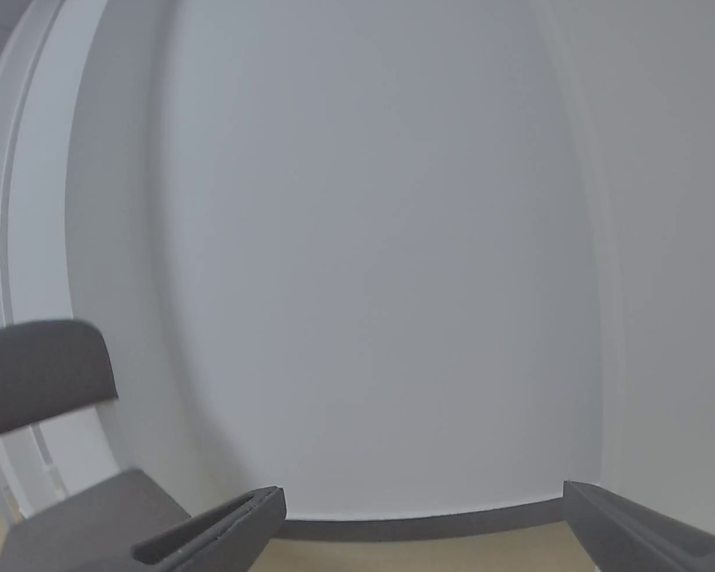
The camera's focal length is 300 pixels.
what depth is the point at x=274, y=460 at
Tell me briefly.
Maybe 76.4 centimeters.
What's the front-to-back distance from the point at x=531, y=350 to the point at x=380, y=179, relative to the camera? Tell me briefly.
by 9.2 centimeters
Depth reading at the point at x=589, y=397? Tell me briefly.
Somewhere near 51.8 centimeters.
